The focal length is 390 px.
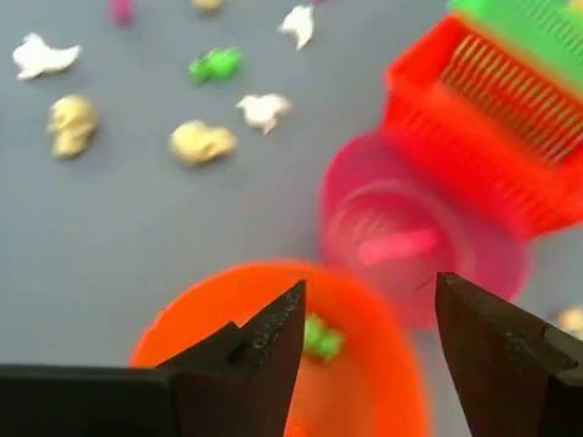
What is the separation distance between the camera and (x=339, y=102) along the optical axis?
29.7 cm

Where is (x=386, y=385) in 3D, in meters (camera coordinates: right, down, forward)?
(0.044, 0.076, 0.175)

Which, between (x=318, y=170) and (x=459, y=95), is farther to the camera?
(x=459, y=95)

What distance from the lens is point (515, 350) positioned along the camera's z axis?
0.062 metres

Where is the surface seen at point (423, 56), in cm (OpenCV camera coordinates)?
(9.3, -11.4, 26.9)

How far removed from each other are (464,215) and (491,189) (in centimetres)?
2.6

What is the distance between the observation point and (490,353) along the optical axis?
7.1 centimetres

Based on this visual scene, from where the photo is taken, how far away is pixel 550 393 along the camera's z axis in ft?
0.177

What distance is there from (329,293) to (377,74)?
0.699ft

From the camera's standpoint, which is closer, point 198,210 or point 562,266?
point 198,210

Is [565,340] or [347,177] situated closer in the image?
[565,340]

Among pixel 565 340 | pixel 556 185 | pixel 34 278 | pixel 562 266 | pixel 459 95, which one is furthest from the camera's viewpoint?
pixel 459 95

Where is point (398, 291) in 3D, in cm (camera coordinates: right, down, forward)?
(6.3, 4.3, 22.6)

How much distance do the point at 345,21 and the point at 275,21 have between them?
0.065 metres

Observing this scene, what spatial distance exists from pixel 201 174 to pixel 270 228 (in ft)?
0.180

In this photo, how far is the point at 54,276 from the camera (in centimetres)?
20.4

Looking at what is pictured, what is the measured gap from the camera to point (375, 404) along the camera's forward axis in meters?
0.179

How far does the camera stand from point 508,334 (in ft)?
0.214

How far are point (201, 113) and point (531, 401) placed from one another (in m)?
0.252

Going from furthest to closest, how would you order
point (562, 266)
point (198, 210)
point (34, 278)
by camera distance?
1. point (562, 266)
2. point (198, 210)
3. point (34, 278)

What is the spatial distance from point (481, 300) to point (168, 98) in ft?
0.807

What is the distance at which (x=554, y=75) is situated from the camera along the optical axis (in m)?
0.266

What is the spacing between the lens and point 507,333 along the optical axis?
0.066 m
